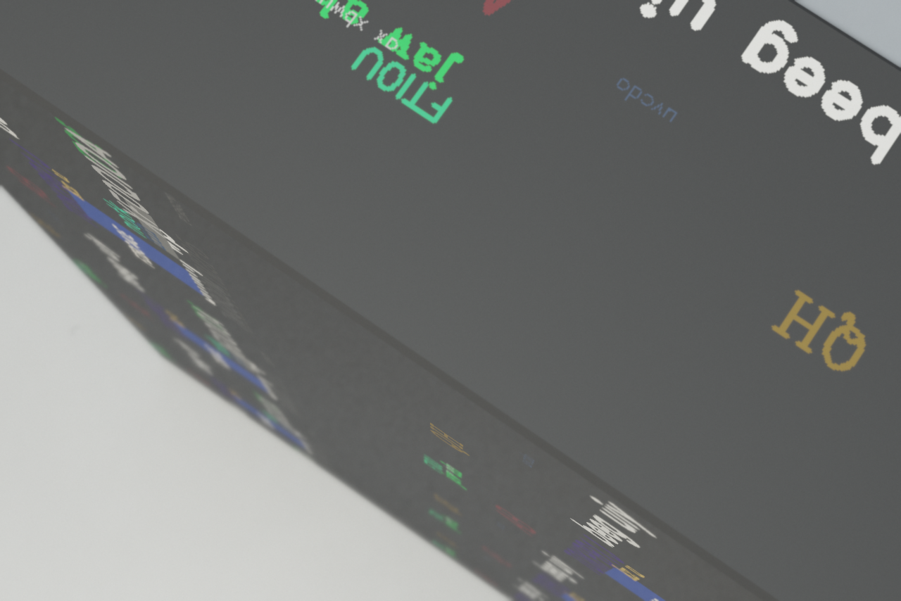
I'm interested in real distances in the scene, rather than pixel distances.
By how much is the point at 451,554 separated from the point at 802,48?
27.1 cm

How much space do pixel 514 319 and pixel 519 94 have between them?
0.079 feet

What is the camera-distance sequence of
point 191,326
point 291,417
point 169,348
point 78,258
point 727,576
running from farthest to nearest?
point 169,348, point 291,417, point 78,258, point 191,326, point 727,576

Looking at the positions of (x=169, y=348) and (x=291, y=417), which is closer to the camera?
(x=291, y=417)

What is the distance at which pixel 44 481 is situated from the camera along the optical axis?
1.491 ft

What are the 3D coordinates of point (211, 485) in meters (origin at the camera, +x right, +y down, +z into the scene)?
(-0.065, 0.051, 0.454)

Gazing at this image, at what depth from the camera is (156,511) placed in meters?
0.453

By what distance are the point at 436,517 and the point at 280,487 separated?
0.119 metres

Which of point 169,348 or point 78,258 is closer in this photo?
point 78,258

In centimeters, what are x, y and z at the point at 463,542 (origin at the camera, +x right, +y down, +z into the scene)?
(0.3, 5.2, 35.9)

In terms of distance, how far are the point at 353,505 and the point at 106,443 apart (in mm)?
70

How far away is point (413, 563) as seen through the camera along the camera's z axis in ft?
1.477

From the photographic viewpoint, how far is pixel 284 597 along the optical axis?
1.470 feet

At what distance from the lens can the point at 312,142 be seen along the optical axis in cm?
17.3

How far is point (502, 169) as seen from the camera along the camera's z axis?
0.172 m

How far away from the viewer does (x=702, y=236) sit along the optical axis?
17.1cm

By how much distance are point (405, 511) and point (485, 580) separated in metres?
0.057

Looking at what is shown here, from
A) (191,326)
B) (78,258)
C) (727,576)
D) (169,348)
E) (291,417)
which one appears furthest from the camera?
(169,348)

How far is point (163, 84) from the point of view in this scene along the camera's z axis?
0.174m

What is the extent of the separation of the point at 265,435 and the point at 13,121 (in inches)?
10.41

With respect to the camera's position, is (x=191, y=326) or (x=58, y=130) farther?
(x=191, y=326)

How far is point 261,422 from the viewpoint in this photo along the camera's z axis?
0.438 m

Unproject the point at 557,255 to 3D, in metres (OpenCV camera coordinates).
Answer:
(0.011, -0.005, 0.170)
